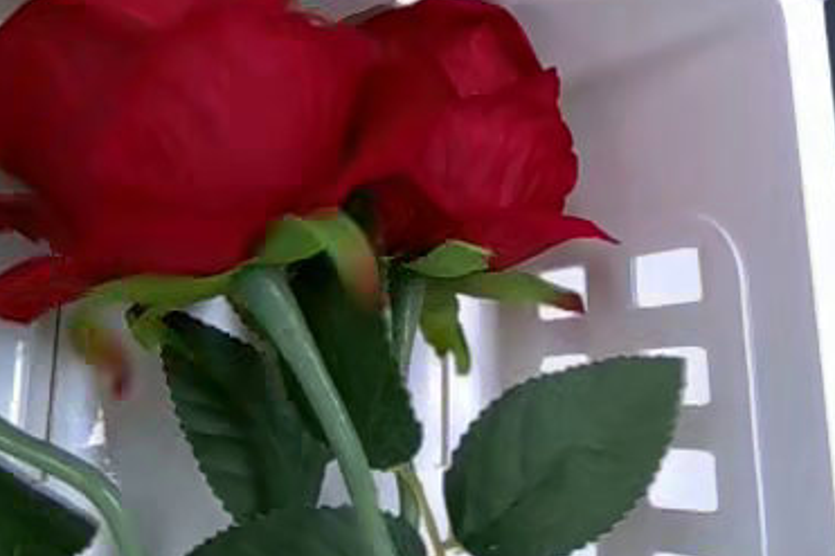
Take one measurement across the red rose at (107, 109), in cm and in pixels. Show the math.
Actual size ≈ 5.6 cm
Opposite edges: (14, 14), (248, 254)
Size in the image = √((248 − 14)² + (254 − 14)²) = 335 px
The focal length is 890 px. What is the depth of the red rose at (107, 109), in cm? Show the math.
Distance = focal length × actual size / size in the image = 890 × 5.6 / 335 = 14.9 cm
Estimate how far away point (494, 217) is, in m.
0.189
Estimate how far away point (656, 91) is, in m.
0.235
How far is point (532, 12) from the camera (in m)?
0.216
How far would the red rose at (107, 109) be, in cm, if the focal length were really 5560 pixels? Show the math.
Distance = focal length × actual size / size in the image = 5560 × 5.6 / 335 = 92.9 cm
